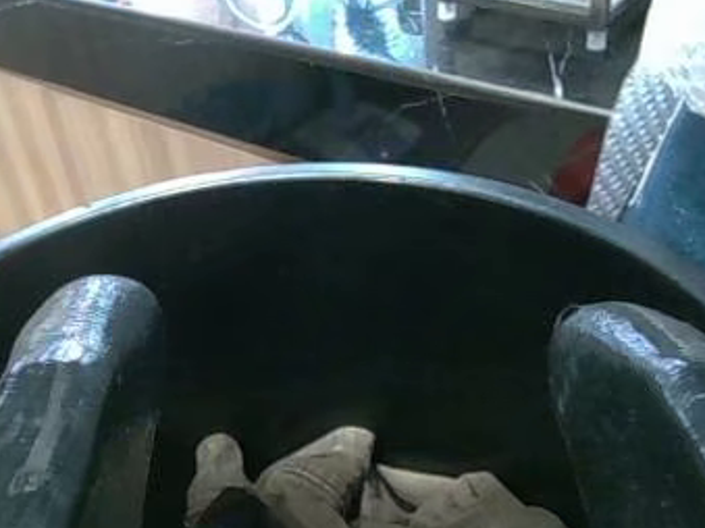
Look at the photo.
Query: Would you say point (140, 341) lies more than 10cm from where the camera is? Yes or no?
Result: No
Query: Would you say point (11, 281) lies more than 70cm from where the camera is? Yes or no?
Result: No
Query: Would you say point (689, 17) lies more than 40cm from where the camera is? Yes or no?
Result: No
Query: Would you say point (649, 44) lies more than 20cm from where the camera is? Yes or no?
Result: Yes
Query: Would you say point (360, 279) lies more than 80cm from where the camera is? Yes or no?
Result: No
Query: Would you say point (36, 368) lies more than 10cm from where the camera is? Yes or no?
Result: No
